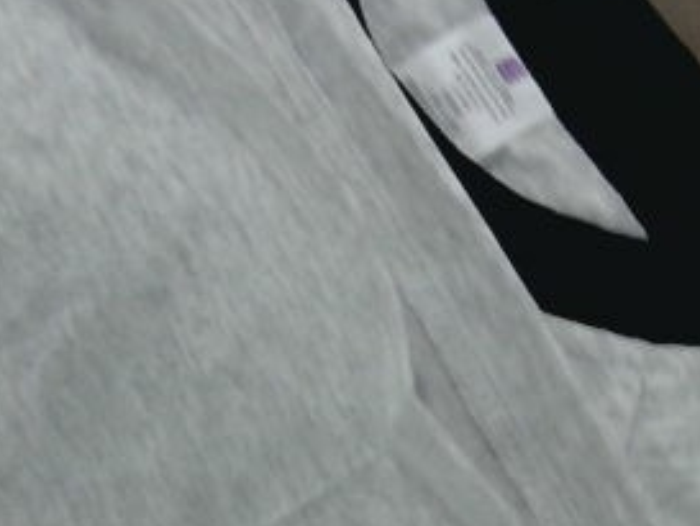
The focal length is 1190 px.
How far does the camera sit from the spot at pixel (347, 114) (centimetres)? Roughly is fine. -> 25 centimetres
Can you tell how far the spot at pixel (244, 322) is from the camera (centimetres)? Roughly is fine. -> 24 centimetres
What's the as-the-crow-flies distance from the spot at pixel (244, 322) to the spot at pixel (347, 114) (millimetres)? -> 47 millimetres
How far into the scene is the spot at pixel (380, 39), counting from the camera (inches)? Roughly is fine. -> 10 inches
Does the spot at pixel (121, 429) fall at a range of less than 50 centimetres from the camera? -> yes
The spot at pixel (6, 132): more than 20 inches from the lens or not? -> no
